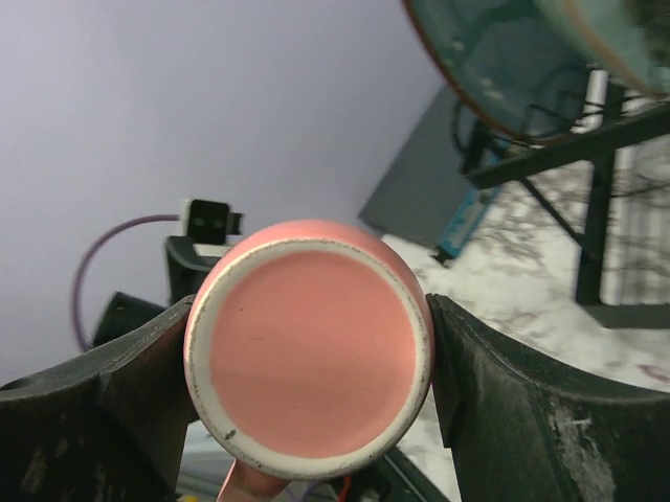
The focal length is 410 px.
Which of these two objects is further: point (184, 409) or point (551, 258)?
point (551, 258)

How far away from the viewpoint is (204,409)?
0.101 meters

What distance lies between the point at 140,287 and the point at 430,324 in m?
0.712

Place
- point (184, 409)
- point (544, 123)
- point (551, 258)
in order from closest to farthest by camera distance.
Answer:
point (184, 409), point (544, 123), point (551, 258)

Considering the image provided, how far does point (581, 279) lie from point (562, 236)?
129mm

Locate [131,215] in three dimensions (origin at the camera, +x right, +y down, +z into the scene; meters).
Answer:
(-0.351, -0.065, 0.692)

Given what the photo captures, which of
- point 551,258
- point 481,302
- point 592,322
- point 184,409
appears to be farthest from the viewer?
point 481,302

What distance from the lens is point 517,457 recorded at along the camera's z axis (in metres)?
0.081

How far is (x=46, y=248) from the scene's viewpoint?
0.649 metres

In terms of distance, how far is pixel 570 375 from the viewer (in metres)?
0.077

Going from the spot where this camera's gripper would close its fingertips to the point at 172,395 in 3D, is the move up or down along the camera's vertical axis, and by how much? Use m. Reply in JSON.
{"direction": "down", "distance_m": 0.020}

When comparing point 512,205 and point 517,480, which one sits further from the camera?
point 512,205

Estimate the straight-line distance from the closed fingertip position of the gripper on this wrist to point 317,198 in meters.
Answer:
0.688

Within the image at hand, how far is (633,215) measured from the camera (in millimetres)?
436

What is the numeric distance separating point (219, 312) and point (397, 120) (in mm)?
838

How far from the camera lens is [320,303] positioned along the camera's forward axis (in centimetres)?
10.1

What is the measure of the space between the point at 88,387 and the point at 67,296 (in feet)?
2.359

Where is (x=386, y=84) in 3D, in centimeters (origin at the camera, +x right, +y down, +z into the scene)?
(10.0, -35.2, 84.6)

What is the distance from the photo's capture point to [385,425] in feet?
0.337

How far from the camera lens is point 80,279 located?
2.211ft

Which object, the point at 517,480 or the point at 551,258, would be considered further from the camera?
the point at 551,258

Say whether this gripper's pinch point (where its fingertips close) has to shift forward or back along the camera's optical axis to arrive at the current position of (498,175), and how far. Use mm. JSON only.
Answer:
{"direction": "forward", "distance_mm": 124}

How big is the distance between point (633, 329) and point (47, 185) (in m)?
0.798

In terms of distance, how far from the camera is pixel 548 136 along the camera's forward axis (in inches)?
10.39

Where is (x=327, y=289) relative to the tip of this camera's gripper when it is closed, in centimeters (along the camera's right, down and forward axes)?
(0.3, -1.1, -4.8)

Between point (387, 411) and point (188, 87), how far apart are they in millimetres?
731

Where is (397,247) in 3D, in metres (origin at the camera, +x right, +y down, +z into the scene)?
(0.110, -0.012, 0.769)
